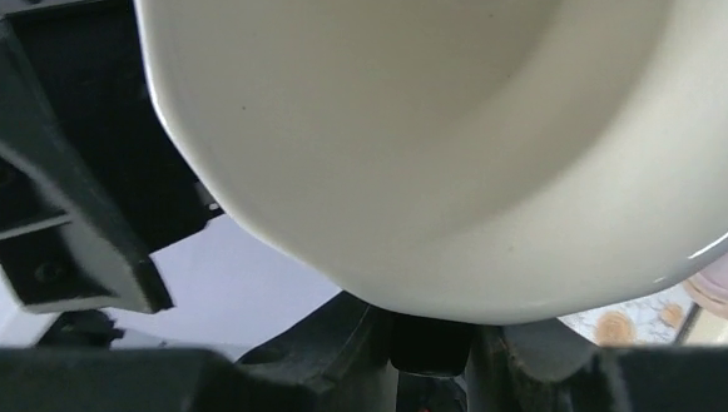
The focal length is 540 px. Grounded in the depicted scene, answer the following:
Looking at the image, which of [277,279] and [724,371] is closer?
[724,371]

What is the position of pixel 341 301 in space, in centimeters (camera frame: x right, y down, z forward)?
(-0.4, 1.7, 9.9)

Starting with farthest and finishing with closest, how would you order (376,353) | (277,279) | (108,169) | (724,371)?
(277,279)
(108,169)
(376,353)
(724,371)

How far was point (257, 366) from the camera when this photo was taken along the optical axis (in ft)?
0.117

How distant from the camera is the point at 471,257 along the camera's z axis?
0.091 meters

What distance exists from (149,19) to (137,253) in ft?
0.194

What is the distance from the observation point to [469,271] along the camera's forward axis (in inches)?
3.56

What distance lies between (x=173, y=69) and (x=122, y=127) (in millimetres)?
126

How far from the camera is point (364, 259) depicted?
88 mm

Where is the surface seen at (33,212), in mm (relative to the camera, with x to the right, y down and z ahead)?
(-97, 2, 173)

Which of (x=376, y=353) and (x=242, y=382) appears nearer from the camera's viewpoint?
(x=242, y=382)

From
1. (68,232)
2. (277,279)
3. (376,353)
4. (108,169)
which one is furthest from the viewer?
(277,279)

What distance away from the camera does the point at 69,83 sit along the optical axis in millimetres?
193

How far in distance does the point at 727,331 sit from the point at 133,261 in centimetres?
38.0

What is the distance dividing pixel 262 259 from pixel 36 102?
0.739 metres

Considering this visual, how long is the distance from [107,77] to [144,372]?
0.616 feet

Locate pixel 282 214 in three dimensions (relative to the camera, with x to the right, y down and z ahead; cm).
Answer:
(-1.3, 0.1, 8.8)

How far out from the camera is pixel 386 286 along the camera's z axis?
0.089 m

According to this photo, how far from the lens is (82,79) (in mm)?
195

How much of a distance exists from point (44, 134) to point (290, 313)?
2.642ft

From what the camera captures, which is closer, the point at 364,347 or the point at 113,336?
the point at 364,347

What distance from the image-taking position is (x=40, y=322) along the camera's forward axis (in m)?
0.402

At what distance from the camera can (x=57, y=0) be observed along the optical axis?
18.7 centimetres
